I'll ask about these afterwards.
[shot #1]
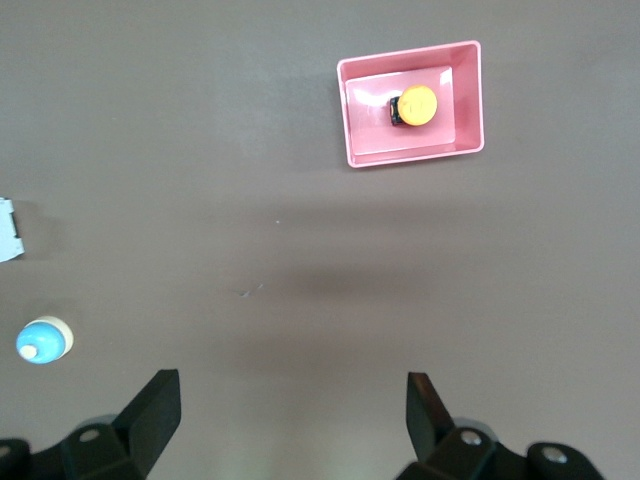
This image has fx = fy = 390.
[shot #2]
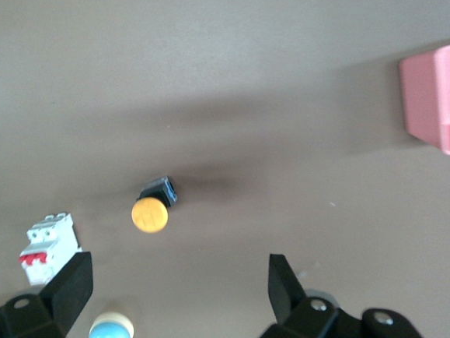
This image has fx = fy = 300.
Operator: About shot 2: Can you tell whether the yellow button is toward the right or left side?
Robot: left
